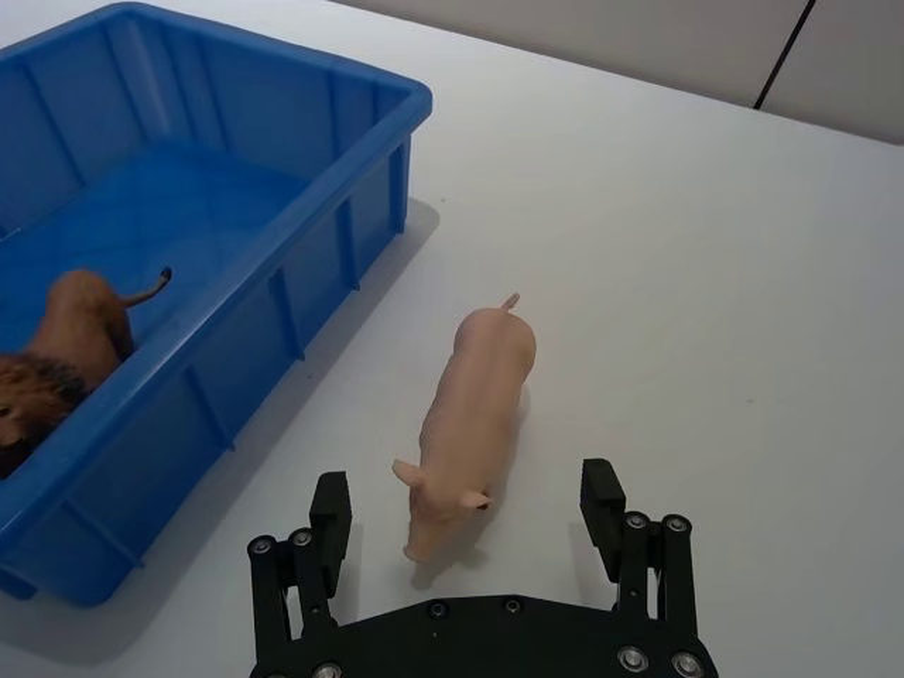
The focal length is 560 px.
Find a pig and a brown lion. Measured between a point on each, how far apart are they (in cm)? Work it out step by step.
Pig: pixel (469, 427), depth ~ 17.0 cm
Brown lion: pixel (79, 342), depth ~ 17.2 cm
Gap in the image plane ~ 12.4 cm
Depth gap = 17.2 - 17.0 = 0.2 cm
Total distance = sqrt(gap in the image plane**2 + depth gap**2) = sqrt(12.4**2 + 0.2**2) = 12.4 cm
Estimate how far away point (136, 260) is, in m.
0.260
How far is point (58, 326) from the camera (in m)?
0.171
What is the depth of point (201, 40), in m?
0.272
